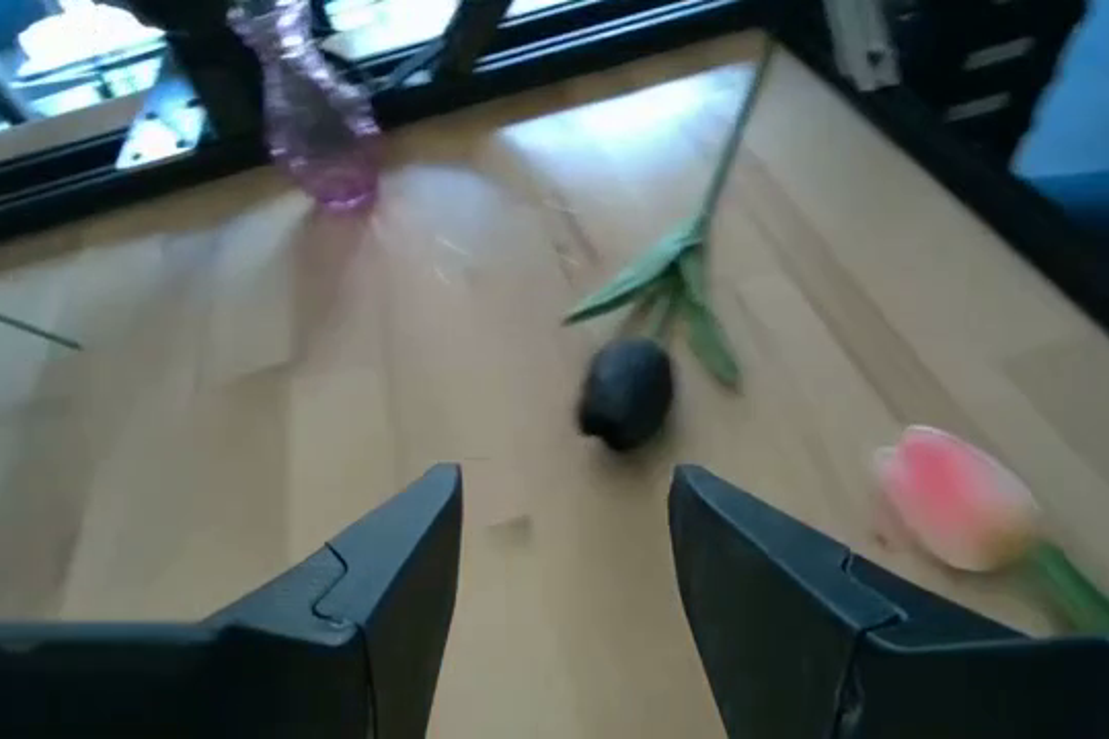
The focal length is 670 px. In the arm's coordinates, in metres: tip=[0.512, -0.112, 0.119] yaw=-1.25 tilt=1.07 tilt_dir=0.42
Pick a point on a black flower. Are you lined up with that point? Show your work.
Black flower: at (629, 391)
Spot straight below the gripper: (624, 704)
Gap right in the picture ≈ 0.015 m
Gap up in the picture ≈ 0.096 m
Picture right, in the arm's axes = (cos(yaw), sin(yaw)) = (cos(-1.25), sin(-1.25)) = (0.315, -0.949)
Picture up, in the arm's axes = (-sin(yaw), cos(yaw)) = (0.949, 0.315)
Move = gap right × picture right + gap up × picture up = 0.015 × (0.315, -0.949) + 0.096 × (0.949, 0.315) = (0.096, 0.016) m
Goal = tip + move = (0.512, -0.112) + (0.096, 0.016) = (0.608, -0.096) m
Length of the move = √(0.096² + 0.016²) = 0.097 m
Lined up (within 0.02 m)? 0.097 ≥ 0.02, so no
